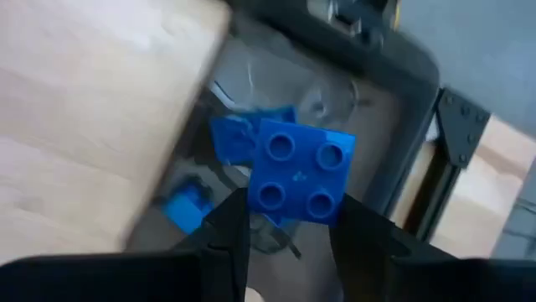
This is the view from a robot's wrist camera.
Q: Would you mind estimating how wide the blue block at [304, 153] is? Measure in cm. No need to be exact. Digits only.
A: 3
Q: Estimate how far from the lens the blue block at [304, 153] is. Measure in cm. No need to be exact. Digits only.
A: 9
